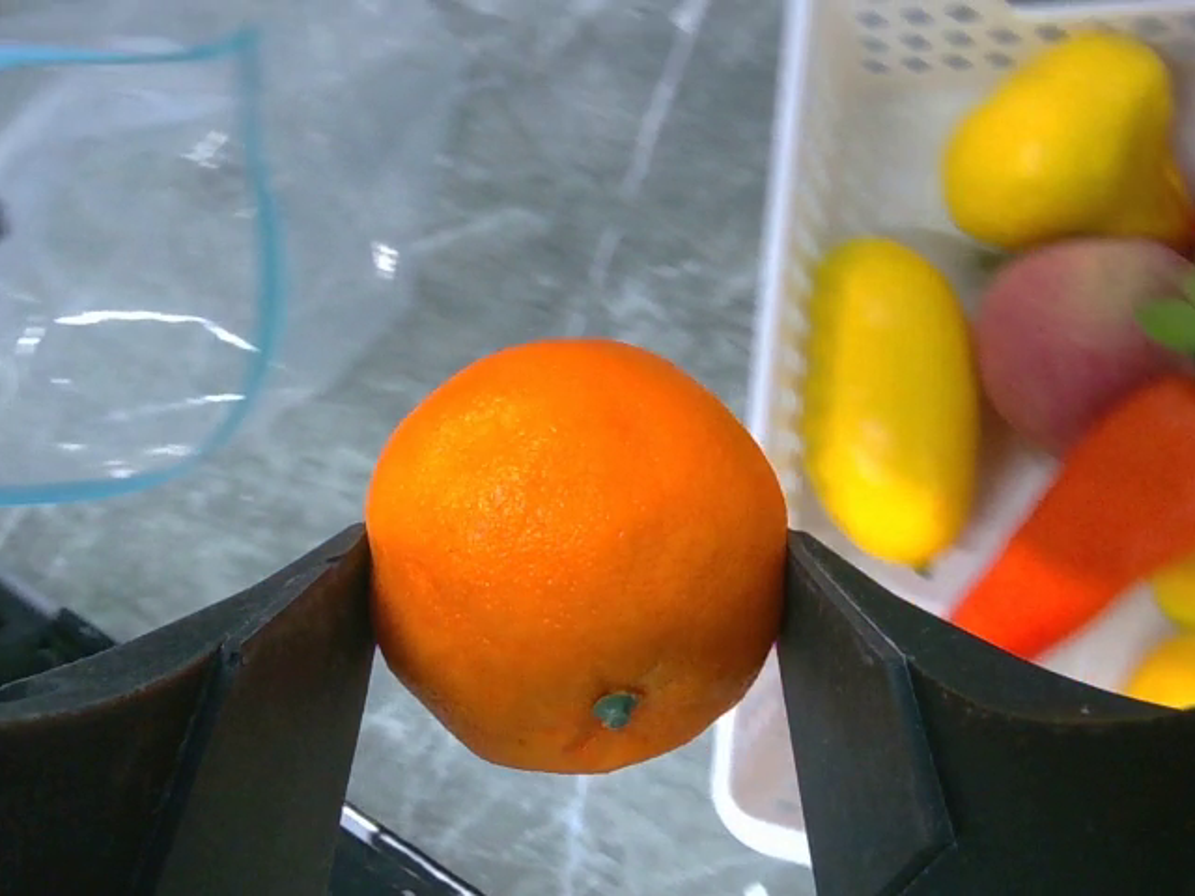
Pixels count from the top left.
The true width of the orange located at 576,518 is 65 mm.
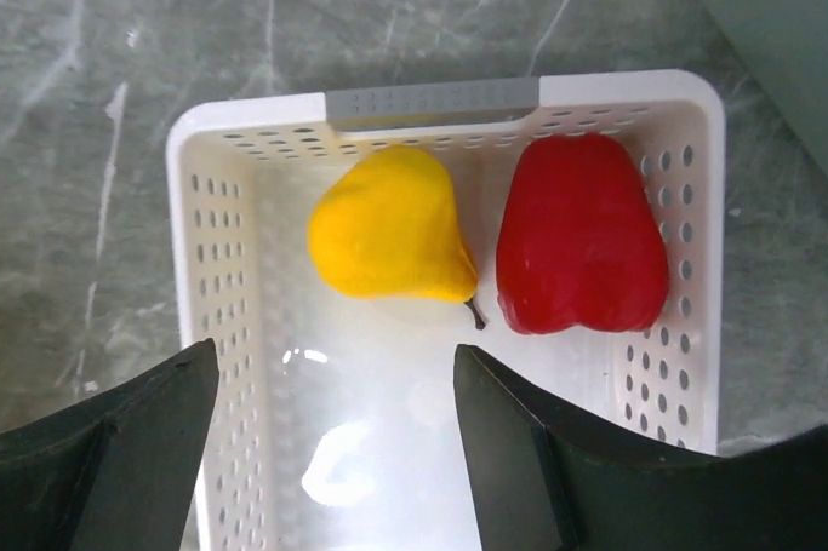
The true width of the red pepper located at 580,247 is 63 mm.
